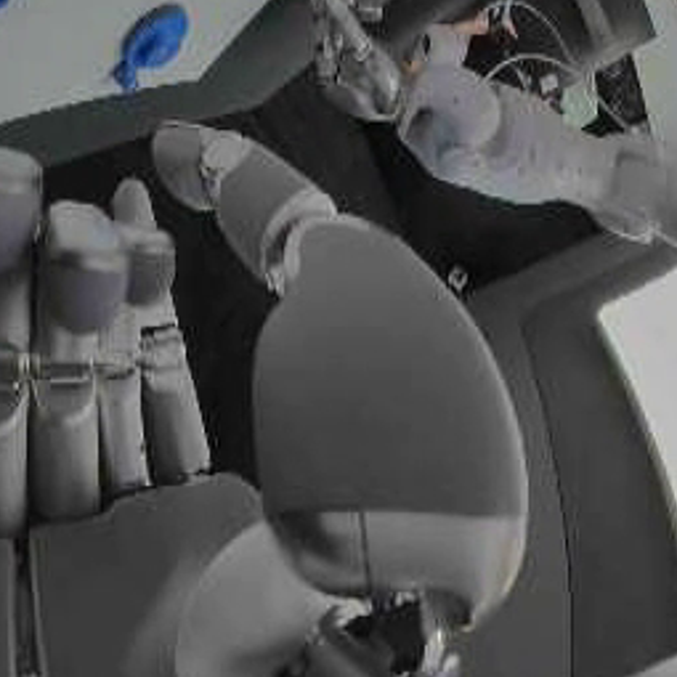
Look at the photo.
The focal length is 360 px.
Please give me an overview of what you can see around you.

A grey robotic hand with jointed fingers and a thumb fills much of the foreground, above a dark surface with grey edges. Another robotic hand and a pale forearm reach in at the top right, near some thin cables. A small, shiny blue object lies on a light surface at the top left.

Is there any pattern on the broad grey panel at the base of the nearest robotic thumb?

No, it's plain

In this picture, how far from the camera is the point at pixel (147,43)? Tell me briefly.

20.1 centimeters or so.

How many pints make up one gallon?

Eight pints

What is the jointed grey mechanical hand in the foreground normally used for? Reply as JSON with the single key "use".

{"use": "grasping and handling objects"}

